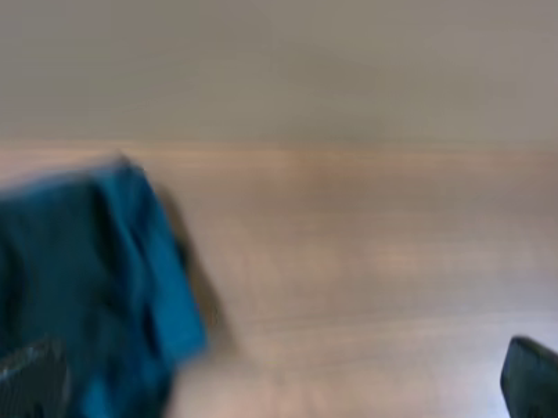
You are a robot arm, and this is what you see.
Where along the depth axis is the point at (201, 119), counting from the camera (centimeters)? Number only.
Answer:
52
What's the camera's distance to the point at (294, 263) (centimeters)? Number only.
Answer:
52
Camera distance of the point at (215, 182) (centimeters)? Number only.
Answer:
56
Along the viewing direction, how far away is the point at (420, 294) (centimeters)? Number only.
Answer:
52
